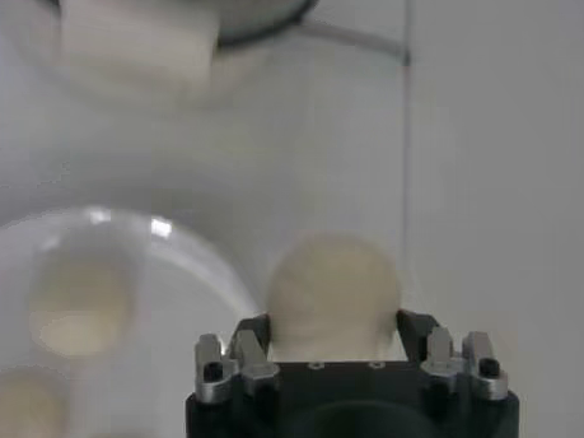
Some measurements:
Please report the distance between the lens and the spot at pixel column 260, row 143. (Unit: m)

0.474 metres

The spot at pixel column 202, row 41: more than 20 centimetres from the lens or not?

Yes

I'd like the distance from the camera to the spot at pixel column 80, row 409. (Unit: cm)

38.1 centimetres

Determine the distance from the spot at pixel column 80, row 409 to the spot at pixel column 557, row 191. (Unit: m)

0.715 metres

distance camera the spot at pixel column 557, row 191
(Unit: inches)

26.1 inches

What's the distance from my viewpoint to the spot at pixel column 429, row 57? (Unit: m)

0.581 metres

